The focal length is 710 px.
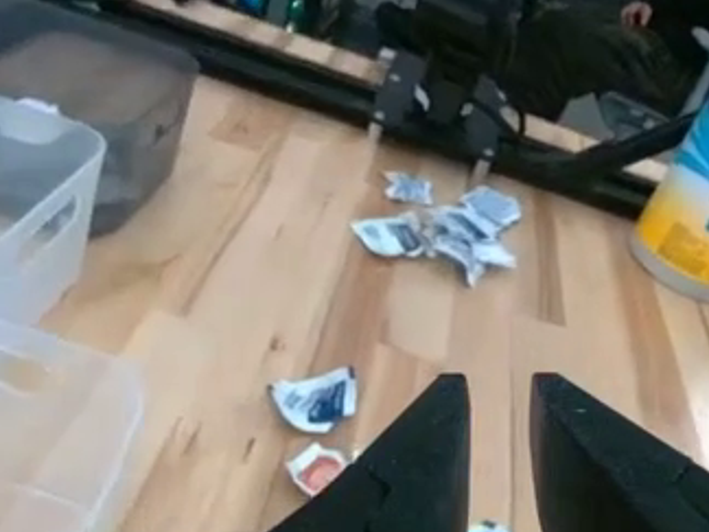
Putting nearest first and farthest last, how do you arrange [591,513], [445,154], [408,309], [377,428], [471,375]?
1. [591,513]
2. [377,428]
3. [471,375]
4. [408,309]
5. [445,154]

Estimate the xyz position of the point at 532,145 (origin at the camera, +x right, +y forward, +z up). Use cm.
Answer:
(18.1, 70.3, 12.1)

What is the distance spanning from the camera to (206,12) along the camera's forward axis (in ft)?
2.648

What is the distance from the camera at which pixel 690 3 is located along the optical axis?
217.7 cm

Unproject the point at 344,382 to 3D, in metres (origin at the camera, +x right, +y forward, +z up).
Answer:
(-0.004, 0.400, -0.065)

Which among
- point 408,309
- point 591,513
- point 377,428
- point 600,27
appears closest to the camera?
point 591,513

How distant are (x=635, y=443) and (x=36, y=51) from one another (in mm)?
588

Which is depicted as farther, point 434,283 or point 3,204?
point 434,283

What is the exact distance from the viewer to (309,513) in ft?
0.212

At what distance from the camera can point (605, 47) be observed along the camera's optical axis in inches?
85.59

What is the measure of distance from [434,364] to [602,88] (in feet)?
6.736

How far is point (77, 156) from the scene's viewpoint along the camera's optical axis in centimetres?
40.8

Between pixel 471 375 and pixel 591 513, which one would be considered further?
pixel 471 375

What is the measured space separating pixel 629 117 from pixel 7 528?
2.426 meters

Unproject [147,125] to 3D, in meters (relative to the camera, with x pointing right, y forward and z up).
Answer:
(-0.123, 0.446, 0.084)

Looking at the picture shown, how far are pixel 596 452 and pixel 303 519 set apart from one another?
0.108 feet

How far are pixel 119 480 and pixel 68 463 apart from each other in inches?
0.92

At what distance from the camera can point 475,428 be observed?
40.2 centimetres

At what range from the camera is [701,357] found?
515 mm

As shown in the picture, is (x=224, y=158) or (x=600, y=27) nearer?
(x=224, y=158)

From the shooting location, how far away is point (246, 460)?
1.145ft

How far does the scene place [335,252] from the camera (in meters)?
0.508

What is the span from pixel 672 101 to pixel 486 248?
82.42 inches
